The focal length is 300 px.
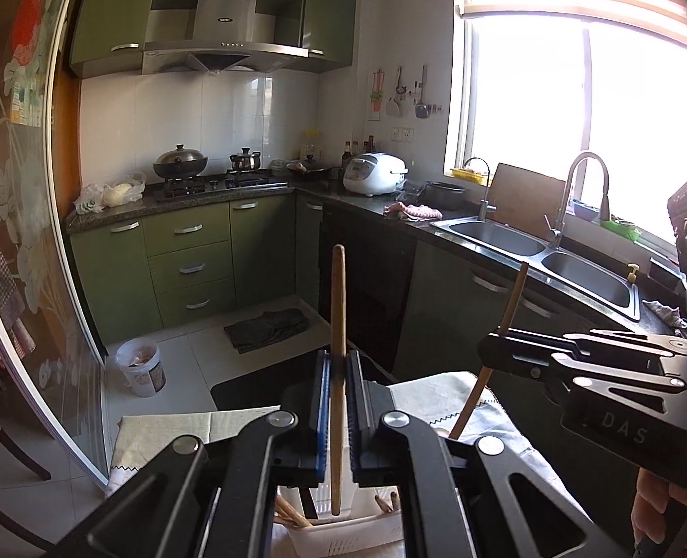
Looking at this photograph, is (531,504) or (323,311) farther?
(323,311)

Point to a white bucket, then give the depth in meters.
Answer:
(141, 365), 1.070 meters

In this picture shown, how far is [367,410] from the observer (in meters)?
0.081

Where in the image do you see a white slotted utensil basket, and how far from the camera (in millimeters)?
(338, 538), 149 millimeters

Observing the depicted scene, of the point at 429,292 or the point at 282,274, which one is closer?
the point at 429,292

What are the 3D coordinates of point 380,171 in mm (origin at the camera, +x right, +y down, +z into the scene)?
(183, -519, 1403)

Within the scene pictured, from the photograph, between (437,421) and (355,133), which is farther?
(355,133)

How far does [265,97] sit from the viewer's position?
1796 millimetres

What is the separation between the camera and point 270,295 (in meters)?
1.855

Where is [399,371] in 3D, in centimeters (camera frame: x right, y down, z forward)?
(25.2, 41.0, 129.4)

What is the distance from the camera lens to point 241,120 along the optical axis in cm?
177.2

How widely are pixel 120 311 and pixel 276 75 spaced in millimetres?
1833

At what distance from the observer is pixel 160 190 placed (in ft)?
4.924

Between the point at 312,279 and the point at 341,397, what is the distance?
1618 millimetres

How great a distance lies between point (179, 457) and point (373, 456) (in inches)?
1.93

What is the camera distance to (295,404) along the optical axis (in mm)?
86

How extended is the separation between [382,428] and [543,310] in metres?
0.824

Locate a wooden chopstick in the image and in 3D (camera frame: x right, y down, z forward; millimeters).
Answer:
[338,308], at (-2, 13, 135)

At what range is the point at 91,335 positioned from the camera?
1.145 meters

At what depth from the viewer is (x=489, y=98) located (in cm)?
124.8

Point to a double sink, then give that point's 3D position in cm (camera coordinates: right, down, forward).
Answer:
(536, 254), at (67.6, -8.9, 90.9)
